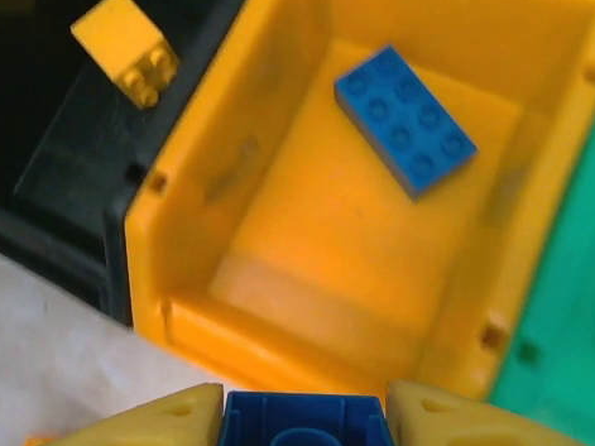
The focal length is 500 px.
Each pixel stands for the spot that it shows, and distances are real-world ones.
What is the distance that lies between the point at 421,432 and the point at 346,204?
167 mm

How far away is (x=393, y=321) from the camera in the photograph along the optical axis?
21.9 cm

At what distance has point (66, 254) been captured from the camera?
201 mm

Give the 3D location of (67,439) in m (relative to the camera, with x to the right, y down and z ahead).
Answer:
(-0.033, 0.031, 0.069)

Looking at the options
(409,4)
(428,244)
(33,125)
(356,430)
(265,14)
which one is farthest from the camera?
(33,125)

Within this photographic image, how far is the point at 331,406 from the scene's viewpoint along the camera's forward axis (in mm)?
81

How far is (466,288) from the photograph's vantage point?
6.92 inches

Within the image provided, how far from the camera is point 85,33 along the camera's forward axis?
0.23 metres

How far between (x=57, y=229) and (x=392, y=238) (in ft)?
0.55

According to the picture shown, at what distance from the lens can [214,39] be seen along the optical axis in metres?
0.17

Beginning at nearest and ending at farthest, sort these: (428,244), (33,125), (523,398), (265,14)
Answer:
1. (523,398)
2. (265,14)
3. (428,244)
4. (33,125)

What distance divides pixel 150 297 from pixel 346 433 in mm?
122

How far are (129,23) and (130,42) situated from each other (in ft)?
0.03

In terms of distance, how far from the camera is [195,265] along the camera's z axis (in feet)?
0.68

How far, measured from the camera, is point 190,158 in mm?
166

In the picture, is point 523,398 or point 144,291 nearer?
point 523,398

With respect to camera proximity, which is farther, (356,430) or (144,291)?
(144,291)

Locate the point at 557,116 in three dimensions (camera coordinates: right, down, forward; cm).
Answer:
(8.0, -3.3, 15.4)

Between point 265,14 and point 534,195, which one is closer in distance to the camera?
point 534,195

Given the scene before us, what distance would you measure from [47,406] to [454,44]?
0.815ft

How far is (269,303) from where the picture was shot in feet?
0.75

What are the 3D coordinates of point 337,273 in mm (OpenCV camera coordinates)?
(18, 23, 227)

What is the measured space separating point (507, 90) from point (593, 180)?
0.290 ft
